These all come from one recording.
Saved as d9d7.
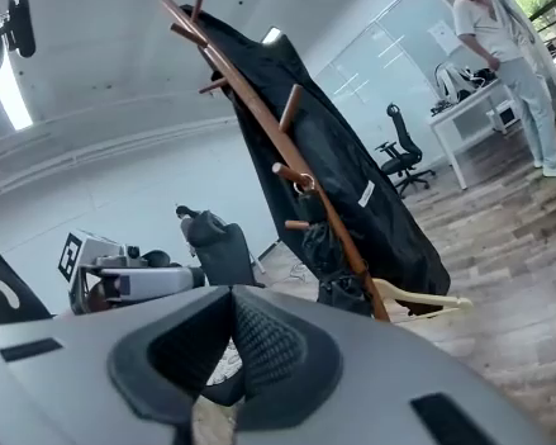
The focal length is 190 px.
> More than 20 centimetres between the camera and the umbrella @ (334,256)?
Yes
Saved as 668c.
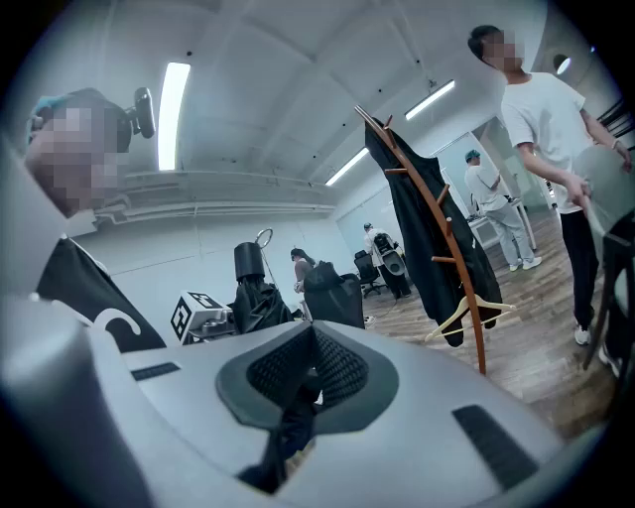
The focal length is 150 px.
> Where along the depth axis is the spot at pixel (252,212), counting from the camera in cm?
About 305.8 centimetres.
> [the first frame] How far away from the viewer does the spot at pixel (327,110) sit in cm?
The camera is 36.8 centimetres from the spot at pixel (327,110).
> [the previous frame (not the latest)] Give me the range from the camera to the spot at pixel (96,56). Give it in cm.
It's 125.5 centimetres away.
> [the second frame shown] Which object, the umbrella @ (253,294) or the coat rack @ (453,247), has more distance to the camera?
Farther: the coat rack
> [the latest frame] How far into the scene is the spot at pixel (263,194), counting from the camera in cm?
Maybe 323.7 centimetres.
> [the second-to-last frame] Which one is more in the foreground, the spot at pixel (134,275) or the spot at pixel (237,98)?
The spot at pixel (134,275) sits closer.
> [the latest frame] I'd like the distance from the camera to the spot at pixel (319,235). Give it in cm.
The spot at pixel (319,235) sits about 432.8 centimetres away.
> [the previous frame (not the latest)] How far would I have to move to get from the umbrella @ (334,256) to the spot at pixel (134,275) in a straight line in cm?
32.6 centimetres or so.
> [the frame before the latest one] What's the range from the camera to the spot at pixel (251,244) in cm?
Somewhere near 371.4 centimetres.
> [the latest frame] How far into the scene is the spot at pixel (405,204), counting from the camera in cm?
58.3 centimetres, roughly.
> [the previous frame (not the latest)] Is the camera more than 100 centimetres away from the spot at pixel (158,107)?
Yes
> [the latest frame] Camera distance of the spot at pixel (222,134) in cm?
Somewhere near 199.2 centimetres.
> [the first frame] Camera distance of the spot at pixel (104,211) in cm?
211.4 centimetres or so.
